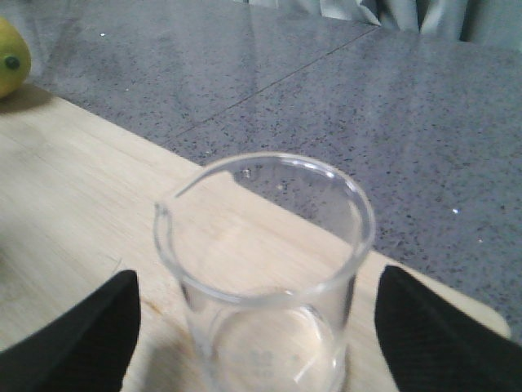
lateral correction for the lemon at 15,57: left
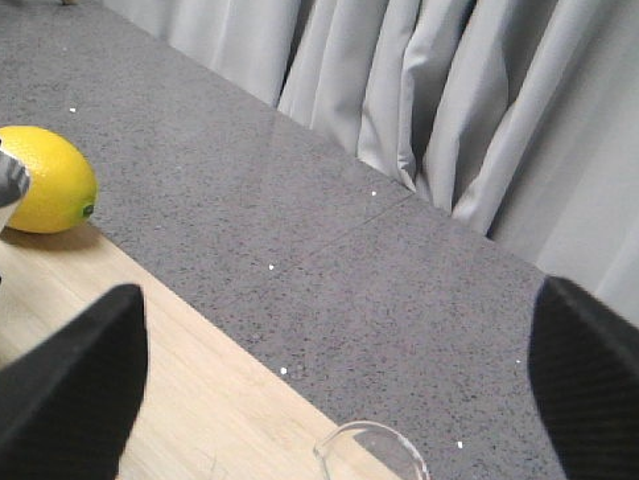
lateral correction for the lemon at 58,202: left
